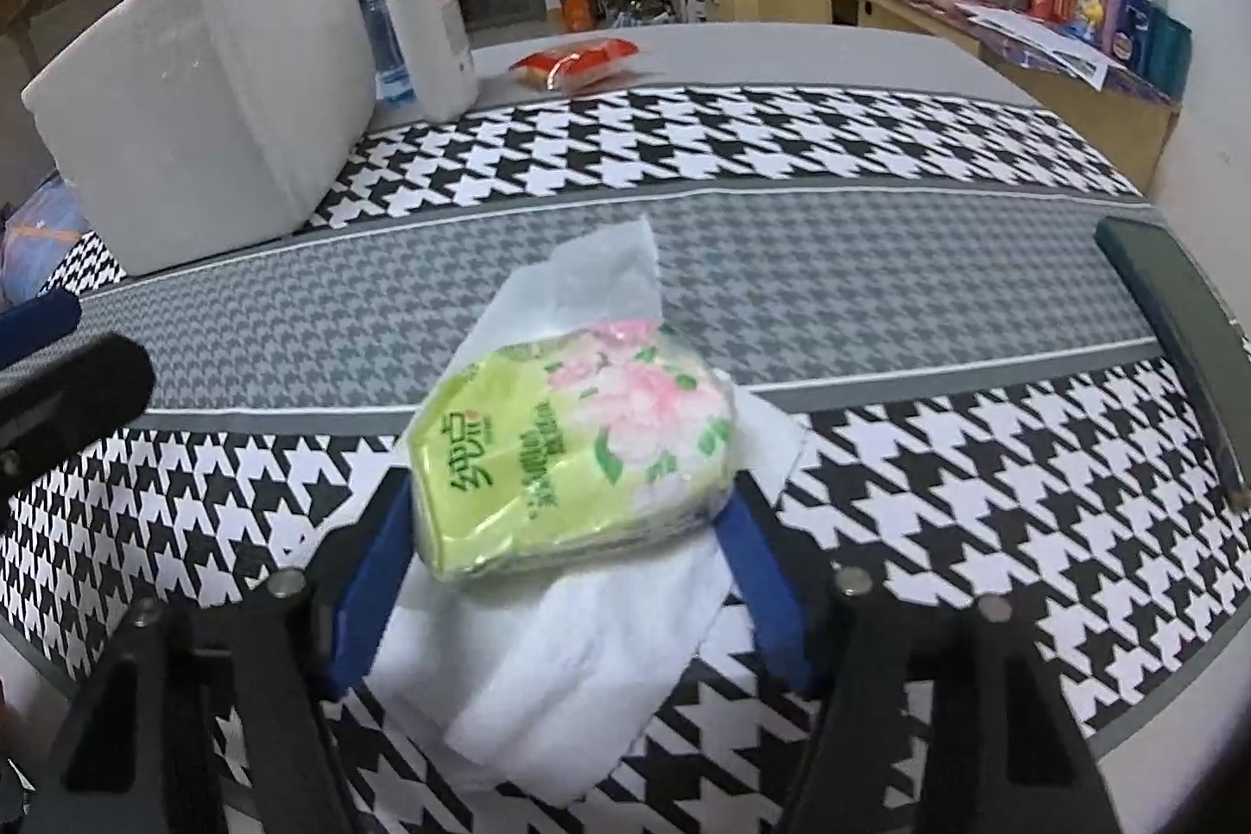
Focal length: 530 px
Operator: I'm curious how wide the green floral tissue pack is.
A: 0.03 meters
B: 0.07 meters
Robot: B
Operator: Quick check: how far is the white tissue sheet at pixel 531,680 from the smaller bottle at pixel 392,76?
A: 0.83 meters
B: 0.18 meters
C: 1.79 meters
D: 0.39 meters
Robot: D
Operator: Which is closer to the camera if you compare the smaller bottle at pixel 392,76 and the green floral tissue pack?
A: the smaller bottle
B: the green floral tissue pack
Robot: B
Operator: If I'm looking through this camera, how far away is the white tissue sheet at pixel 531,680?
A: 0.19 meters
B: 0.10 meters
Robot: B
